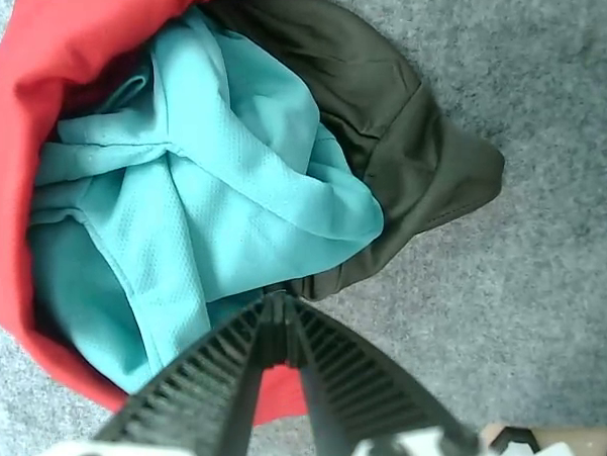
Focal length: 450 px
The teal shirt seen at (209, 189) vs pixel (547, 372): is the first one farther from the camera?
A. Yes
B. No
B
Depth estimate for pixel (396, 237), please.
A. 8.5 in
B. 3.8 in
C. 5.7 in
A
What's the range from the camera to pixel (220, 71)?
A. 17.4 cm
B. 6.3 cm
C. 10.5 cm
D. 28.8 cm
A
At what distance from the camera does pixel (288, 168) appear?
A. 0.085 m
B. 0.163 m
B
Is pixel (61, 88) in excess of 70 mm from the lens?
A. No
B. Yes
B
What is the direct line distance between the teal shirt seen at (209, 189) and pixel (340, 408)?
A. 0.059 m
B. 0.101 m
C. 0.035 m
B
